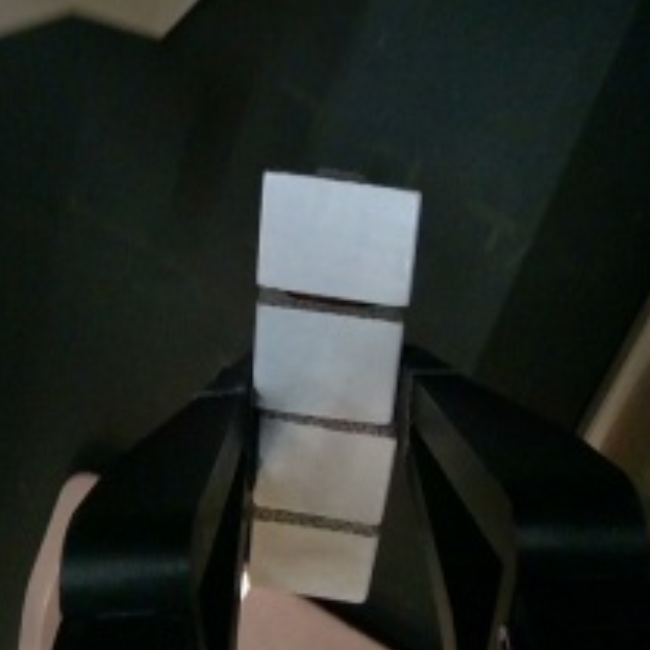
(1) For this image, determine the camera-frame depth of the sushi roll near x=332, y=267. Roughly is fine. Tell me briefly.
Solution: Somewhere near 4 in.
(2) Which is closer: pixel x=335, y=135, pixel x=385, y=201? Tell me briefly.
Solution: It's pixel x=385, y=201.
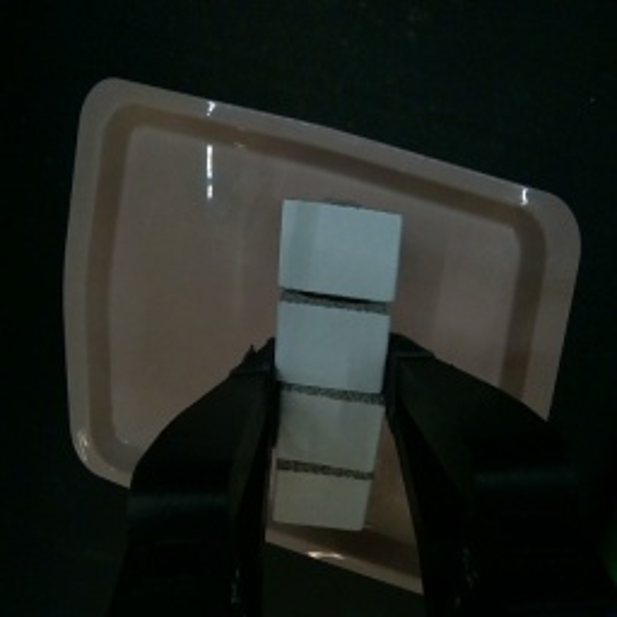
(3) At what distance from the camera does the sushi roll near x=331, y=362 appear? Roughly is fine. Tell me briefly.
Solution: Estimated at 5 in.
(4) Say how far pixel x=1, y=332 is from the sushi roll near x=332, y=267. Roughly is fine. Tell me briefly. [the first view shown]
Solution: Around 8 in.
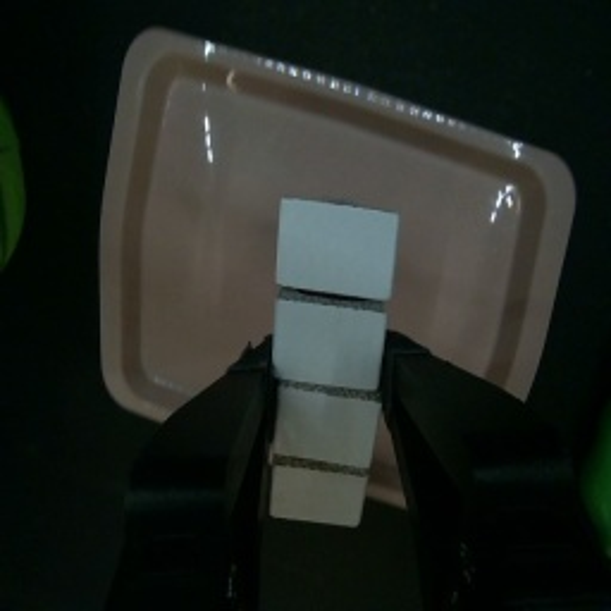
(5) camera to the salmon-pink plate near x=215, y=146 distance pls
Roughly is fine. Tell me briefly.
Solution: It's roughly 8 in from the lens.
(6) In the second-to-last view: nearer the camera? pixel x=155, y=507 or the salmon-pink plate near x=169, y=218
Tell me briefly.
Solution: Pixel x=155, y=507, it seems.
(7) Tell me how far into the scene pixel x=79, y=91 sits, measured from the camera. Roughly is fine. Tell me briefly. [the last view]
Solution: Its depth is about 8 in.
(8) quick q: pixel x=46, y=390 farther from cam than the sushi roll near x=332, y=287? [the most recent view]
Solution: yes
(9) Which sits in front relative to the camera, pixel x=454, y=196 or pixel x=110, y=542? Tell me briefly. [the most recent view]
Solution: The closer one is pixel x=454, y=196.
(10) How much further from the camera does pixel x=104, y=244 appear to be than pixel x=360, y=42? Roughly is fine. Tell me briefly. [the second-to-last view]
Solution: That's about 1 in.
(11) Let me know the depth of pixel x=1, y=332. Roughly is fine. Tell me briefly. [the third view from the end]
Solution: Estimated at 9 in.
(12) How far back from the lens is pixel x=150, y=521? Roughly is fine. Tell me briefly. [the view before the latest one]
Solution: Maybe 3 in.
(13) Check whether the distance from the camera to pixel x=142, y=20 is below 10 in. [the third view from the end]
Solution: yes
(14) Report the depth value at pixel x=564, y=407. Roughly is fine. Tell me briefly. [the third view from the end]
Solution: The camera is 8 in from pixel x=564, y=407.
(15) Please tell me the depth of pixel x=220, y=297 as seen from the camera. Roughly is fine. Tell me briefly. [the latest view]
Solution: About 8 in from the camera.
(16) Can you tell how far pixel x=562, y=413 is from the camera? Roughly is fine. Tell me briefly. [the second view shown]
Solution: Its depth is about 7 in.
